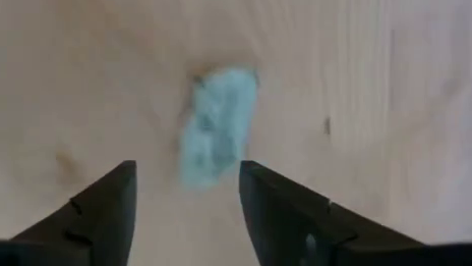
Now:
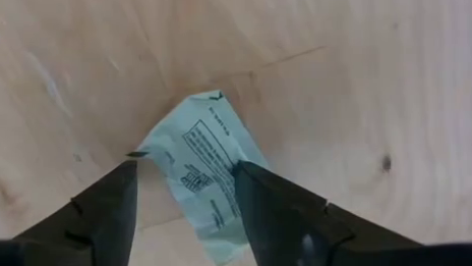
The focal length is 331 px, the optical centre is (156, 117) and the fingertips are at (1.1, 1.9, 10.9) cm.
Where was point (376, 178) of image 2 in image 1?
[321, 140]
